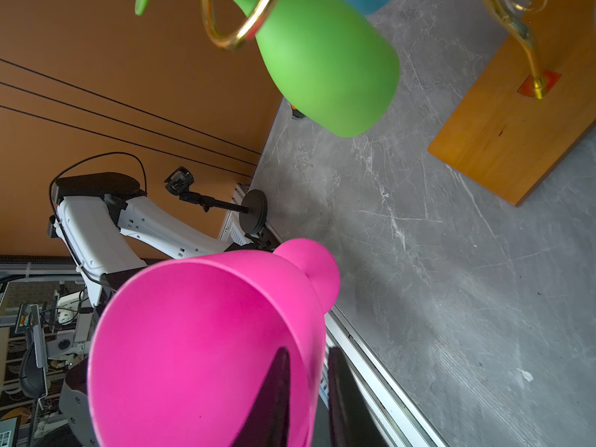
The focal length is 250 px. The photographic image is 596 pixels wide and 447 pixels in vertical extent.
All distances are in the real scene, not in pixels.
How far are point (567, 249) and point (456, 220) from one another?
102 mm

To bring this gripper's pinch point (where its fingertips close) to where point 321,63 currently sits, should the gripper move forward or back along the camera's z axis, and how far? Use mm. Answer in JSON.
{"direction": "forward", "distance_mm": 69}

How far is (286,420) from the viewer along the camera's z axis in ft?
0.25

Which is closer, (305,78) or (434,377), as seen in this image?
(305,78)

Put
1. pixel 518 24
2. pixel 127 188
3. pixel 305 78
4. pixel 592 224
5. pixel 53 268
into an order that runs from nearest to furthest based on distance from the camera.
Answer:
1. pixel 305 78
2. pixel 518 24
3. pixel 592 224
4. pixel 127 188
5. pixel 53 268

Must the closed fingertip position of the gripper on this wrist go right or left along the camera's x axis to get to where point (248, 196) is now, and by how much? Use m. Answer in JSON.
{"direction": "left", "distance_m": 0.135}

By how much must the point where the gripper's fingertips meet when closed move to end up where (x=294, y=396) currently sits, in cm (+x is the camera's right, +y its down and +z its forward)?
(-0.4, 1.9, 1.0)

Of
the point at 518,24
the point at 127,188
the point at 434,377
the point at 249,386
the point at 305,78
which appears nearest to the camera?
the point at 249,386

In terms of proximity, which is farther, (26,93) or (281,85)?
(26,93)

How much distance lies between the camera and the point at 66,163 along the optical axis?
1.786 ft

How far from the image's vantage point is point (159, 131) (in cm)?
59.9

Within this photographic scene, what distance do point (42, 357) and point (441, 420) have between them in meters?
0.73

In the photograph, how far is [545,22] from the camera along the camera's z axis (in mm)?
246

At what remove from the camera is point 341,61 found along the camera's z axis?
167 mm

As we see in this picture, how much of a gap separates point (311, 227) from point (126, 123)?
1.500 ft

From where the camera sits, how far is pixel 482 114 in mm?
281

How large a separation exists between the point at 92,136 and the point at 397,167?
24.22 inches

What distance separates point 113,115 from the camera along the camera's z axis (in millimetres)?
543

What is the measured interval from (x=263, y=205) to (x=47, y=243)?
1.621ft

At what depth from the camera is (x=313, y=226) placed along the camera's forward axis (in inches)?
19.84

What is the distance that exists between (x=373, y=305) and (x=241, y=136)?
544 mm

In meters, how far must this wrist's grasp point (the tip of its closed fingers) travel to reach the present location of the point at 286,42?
0.17

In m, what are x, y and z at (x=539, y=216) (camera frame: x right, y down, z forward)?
(0.254, -0.007, 0.251)

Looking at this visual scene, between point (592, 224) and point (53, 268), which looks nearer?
point (592, 224)

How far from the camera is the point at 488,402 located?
269mm

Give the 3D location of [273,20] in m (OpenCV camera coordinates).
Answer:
(-0.015, -0.119, 0.154)

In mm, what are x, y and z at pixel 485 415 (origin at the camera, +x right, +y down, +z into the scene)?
(205, 197, 270)
